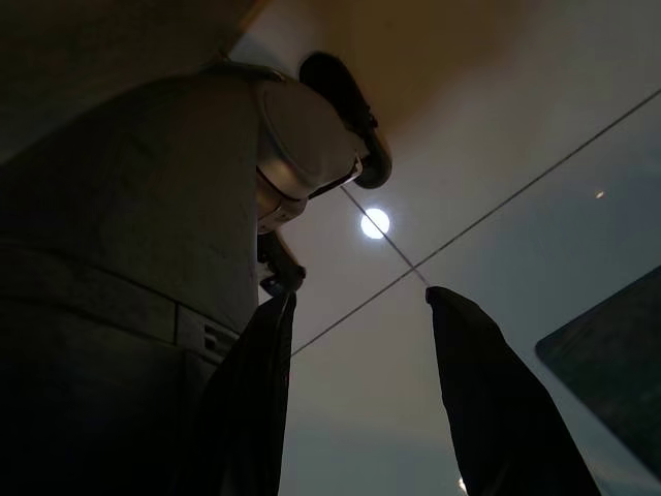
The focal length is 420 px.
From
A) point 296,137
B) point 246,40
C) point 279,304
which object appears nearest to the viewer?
point 279,304

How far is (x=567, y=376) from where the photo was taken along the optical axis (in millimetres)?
622

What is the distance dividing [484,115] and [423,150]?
87 millimetres

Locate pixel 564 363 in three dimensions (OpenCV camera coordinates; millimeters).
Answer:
(346, 180, 615)

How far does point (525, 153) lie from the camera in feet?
1.78

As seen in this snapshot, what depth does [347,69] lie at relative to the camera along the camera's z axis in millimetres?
538

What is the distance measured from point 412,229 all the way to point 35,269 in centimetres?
55.5

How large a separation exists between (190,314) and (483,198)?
53.3 cm

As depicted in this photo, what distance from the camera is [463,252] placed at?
59.5 centimetres

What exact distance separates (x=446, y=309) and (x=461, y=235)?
52.0 cm

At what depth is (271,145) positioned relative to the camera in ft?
0.76

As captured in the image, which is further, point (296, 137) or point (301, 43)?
point (301, 43)

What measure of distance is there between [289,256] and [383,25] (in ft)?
1.10

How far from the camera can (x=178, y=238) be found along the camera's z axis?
113mm

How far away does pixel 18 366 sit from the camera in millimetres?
75

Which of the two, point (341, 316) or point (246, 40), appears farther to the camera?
point (341, 316)

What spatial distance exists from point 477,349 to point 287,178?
7.32 inches

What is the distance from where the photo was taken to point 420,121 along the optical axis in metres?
0.56

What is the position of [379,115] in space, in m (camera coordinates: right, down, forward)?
(0.066, -0.171, 0.562)

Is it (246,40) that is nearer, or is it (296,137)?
(296,137)

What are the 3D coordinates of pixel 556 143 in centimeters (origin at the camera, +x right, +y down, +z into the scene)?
(28.9, -12.7, 53.3)

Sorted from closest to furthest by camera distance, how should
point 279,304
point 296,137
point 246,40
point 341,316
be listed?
1. point 279,304
2. point 296,137
3. point 246,40
4. point 341,316

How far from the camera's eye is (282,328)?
91mm
